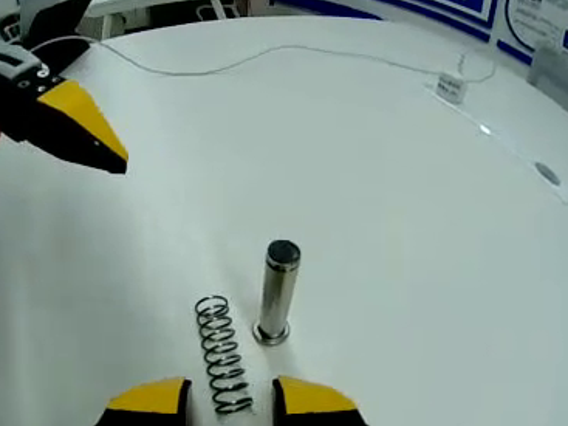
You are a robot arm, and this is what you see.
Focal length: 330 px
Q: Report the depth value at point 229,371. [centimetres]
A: 12.7 centimetres
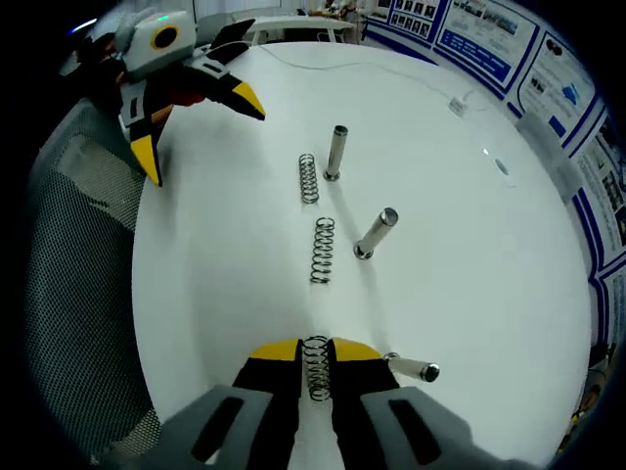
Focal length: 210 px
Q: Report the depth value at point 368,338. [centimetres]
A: 14.3 centimetres
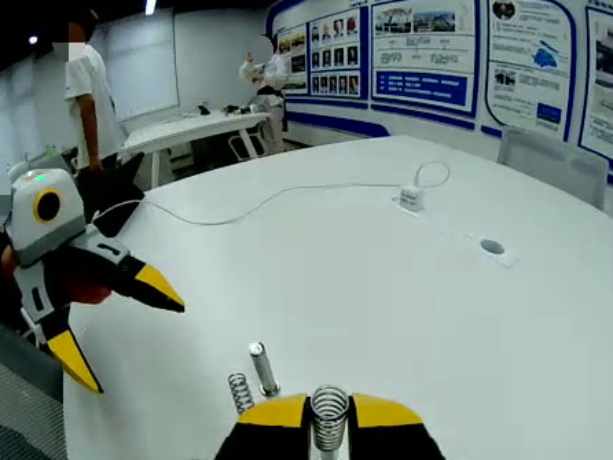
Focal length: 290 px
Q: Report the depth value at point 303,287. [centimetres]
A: 33.3 centimetres
